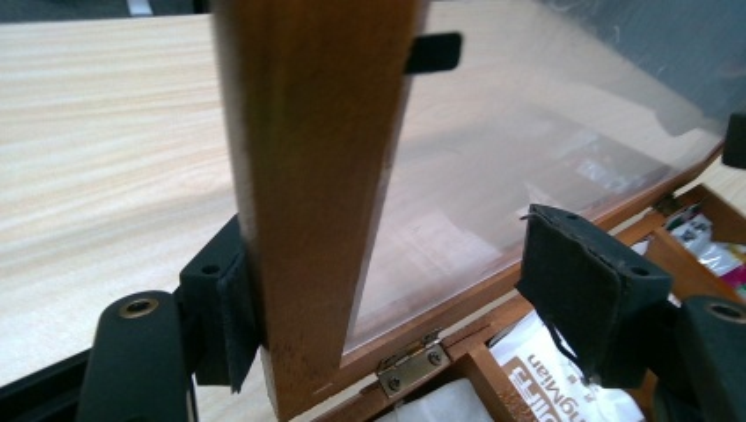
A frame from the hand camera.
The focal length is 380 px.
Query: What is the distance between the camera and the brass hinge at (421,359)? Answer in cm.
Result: 12.1 cm
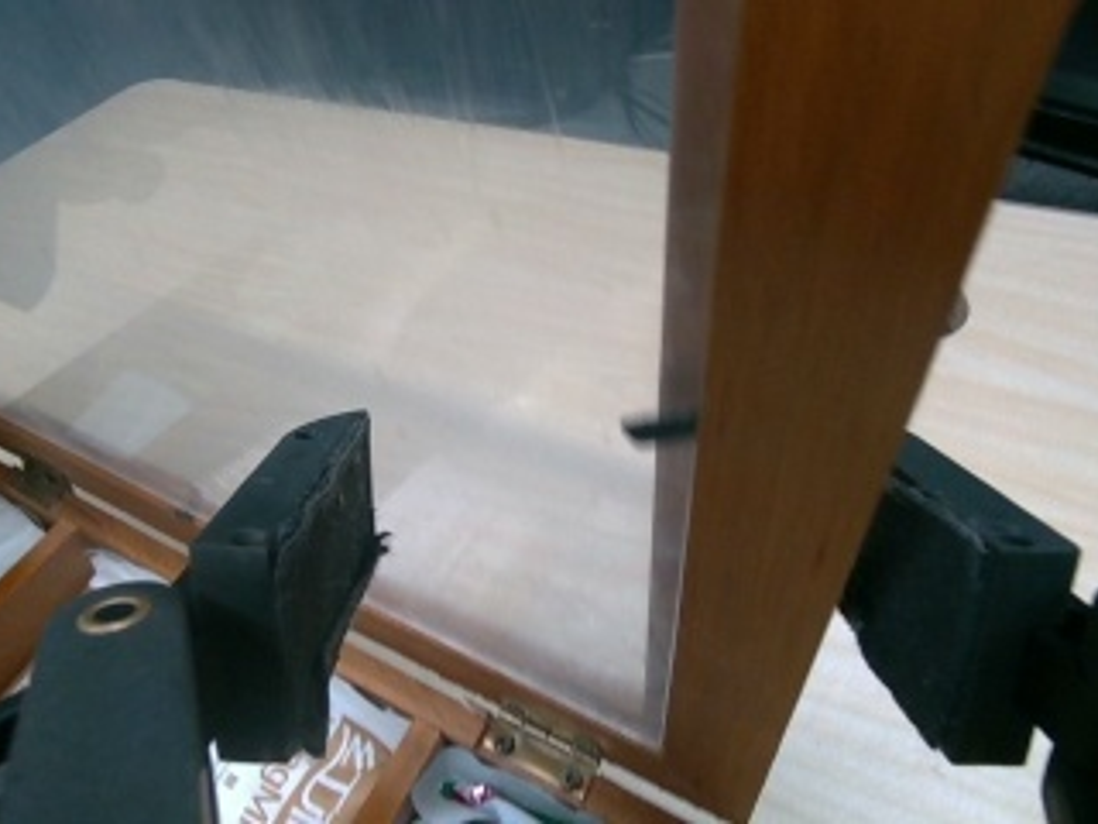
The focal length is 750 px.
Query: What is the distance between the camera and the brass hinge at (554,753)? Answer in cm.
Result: 15.7 cm
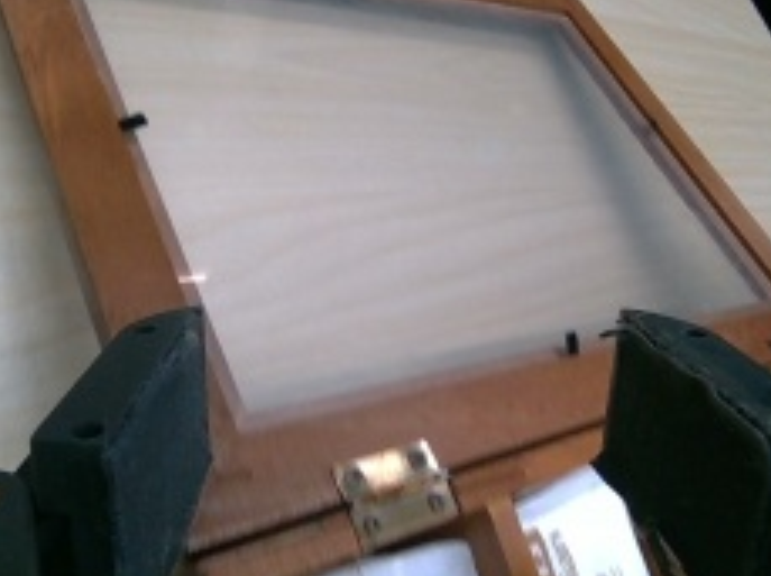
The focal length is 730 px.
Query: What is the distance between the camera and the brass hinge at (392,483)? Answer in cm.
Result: 14.1 cm
